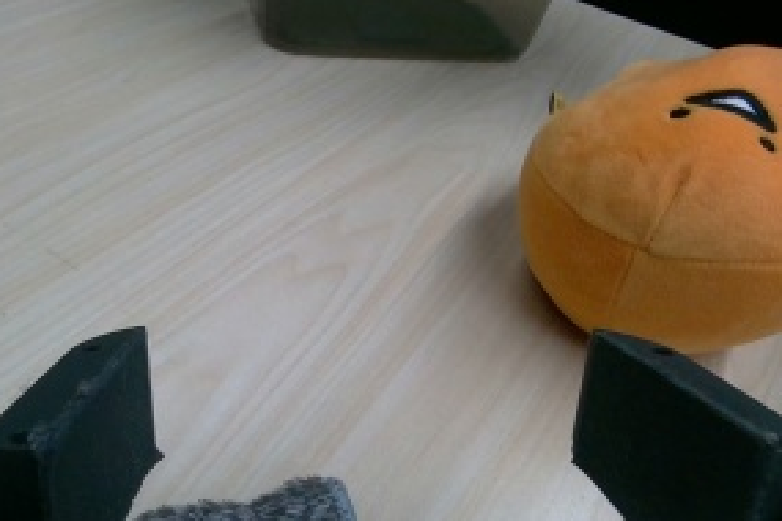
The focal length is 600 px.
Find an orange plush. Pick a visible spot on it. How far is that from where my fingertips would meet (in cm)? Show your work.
Where the fingertips would meet: at (363, 363), depth ≈ 11.4 cm
Orange plush: at (706, 179), depth ≈ 18.0 cm
Ahead = object depth - fingertip depth = 18.0 - 11.4 = 6.6 cm
Right of the fingertips ≈ 11.0 cm
Down from the fingertips ≈ -5.1 cm
Straight-line distance = √(ahead² + right² + down²) = √(6.6² + 11.0² + (-5.1)²) = 13.8 cm
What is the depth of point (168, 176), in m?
0.293
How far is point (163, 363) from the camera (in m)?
0.219
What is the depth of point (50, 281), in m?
0.239
